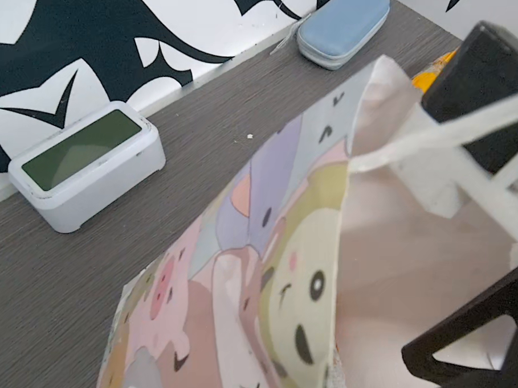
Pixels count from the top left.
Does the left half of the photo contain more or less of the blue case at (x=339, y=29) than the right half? less
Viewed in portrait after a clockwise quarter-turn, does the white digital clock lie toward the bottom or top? top
